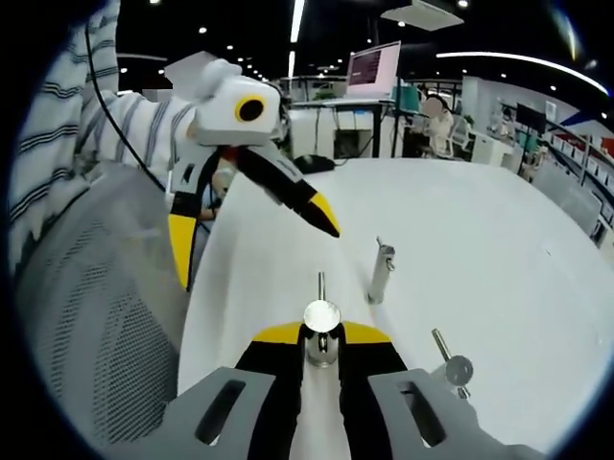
[request] What's the distance from my viewpoint to the held pin at pixel 322,318?
[reply] 4.1 inches.
[request] Is it the point at 225,251 or the point at 313,275 that's closer to the camera?
[reply] The closer one is the point at 313,275.
[request] Give me the depth of the point at 163,245.
[reply] Its depth is about 7.8 inches.
[request] Compute the depth of the point at 183,260 in camera coordinates.
[reply] Roughly 4.2 inches.
[request] What's the z-distance of the point at 462,245 from the camera?
[reply] Roughly 9.3 inches.
